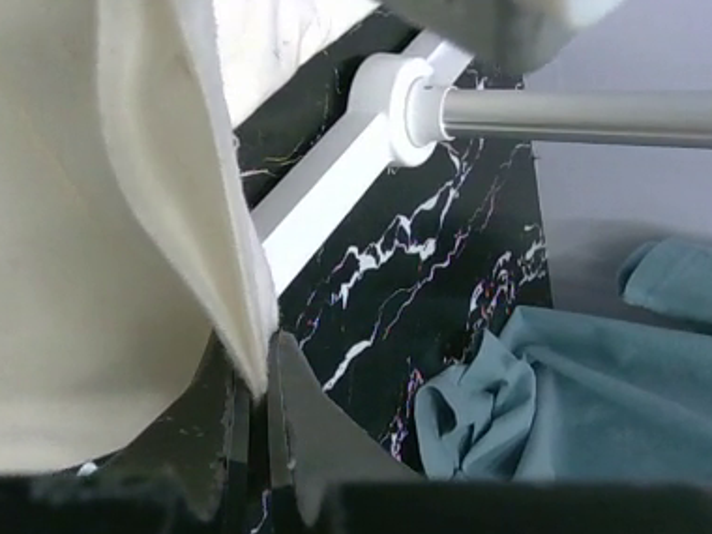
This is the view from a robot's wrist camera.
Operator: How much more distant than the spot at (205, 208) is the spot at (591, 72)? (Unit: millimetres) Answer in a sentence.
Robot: The gap is 427 millimetres.
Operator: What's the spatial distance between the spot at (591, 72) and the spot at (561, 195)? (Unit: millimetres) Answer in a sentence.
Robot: That's roughly 111 millimetres.
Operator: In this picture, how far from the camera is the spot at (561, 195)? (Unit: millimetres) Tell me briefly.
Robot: Around 626 millimetres.
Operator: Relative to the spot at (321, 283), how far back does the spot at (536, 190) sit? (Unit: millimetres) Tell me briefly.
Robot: 248 millimetres, approximately.
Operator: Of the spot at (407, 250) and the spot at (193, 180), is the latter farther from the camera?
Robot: No.
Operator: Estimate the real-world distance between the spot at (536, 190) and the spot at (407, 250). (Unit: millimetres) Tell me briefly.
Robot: Somewhere around 217 millimetres.
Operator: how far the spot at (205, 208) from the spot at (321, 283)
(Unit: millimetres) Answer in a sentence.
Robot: I'd say 252 millimetres.
